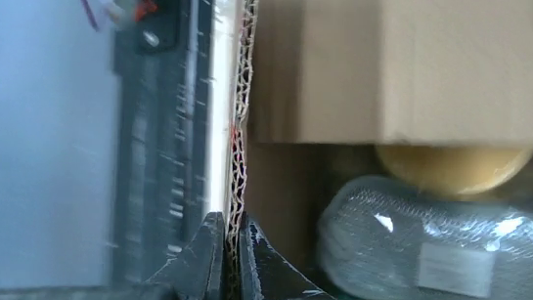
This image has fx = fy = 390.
Sorting the image centre and the box at (412, 50) by x ascending, which comes first, the centre or the object? -> the centre
Which vertical edge of the frame is not the closest one to the box at (412, 50), left or right? -> left
